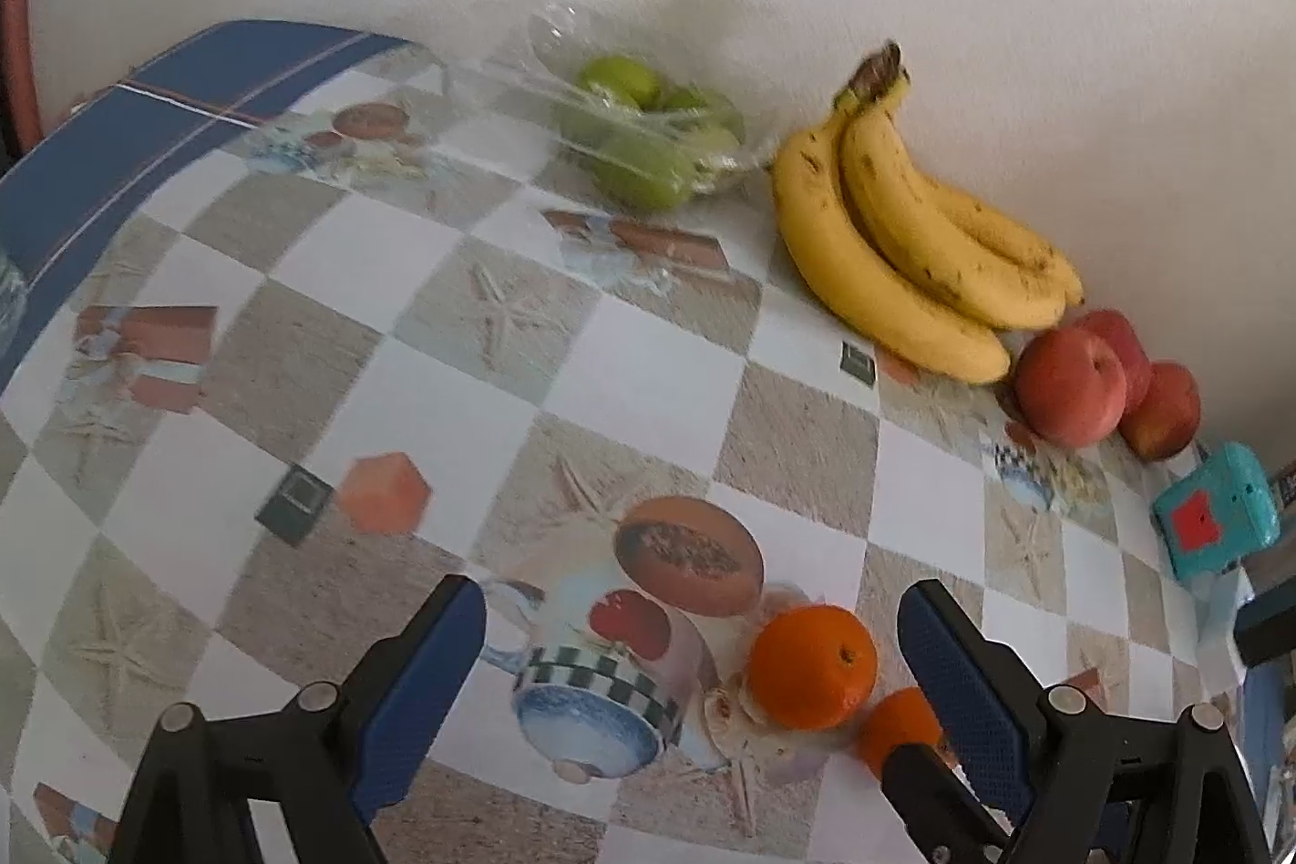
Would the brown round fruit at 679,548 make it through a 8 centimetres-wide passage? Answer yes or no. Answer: Yes.
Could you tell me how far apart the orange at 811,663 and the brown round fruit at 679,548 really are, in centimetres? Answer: About 6.1 centimetres, straight-line.
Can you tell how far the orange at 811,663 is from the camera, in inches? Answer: 5.8 inches, roughly.
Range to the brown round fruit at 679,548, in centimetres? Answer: Looks like 18.6 centimetres.
